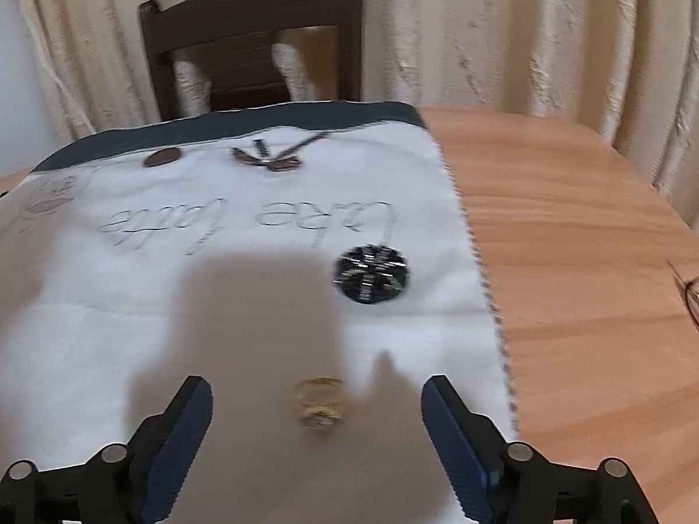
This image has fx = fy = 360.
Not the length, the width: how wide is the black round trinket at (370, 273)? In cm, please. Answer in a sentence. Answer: The black round trinket at (370, 273) has a width of 4.1 centimeters.
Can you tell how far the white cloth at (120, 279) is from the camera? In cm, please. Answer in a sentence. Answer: The white cloth at (120, 279) has a depth from the camera of 23.0 centimeters.
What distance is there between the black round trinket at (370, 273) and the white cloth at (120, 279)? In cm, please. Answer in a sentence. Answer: In the real scene, the black round trinket at (370, 273) and the white cloth at (120, 279) are separated by 17.3 centimeters, point to point.
